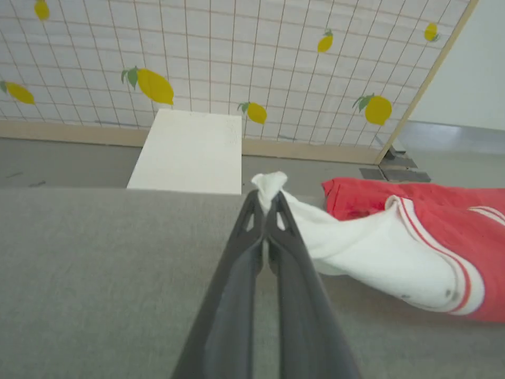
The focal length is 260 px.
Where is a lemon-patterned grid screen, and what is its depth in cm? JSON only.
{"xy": [215, 68], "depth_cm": 60.9}
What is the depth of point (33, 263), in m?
0.173
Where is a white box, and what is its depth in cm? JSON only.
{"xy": [189, 152], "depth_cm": 58.8}
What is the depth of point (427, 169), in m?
0.919
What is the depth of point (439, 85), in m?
0.871
